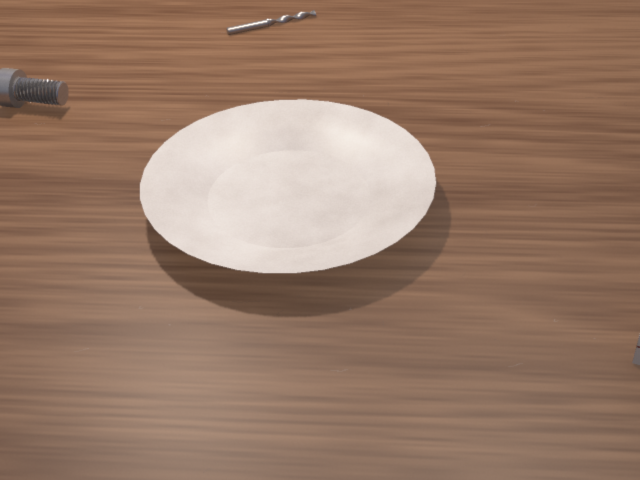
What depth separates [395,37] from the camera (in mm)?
674

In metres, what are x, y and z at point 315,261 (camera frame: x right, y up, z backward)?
(-0.002, -0.011, -0.462)

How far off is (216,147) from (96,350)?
16.0 centimetres

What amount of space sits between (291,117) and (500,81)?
0.15m

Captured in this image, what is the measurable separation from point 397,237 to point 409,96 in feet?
0.55

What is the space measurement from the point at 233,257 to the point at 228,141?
111mm

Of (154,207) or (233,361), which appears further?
(154,207)

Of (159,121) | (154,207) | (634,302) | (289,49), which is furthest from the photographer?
(289,49)

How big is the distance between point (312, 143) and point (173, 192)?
0.09 m

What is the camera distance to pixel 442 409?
0.41 meters

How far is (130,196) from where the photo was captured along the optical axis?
533 millimetres

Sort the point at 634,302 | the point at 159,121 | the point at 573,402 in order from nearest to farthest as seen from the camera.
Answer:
1. the point at 573,402
2. the point at 634,302
3. the point at 159,121

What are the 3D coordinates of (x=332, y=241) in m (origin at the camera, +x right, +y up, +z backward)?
(0.007, -0.001, -0.489)

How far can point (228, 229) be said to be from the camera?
0.50 m

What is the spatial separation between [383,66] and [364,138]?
109mm

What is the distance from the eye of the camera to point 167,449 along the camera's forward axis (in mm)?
394

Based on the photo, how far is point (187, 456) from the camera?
0.39 metres

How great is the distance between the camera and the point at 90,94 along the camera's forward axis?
62.2 centimetres

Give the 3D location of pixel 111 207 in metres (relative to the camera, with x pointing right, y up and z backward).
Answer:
(-0.117, 0.018, -0.525)

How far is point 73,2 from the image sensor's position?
73.1 centimetres

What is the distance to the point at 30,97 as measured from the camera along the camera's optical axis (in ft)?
1.96

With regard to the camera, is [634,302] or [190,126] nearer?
[634,302]
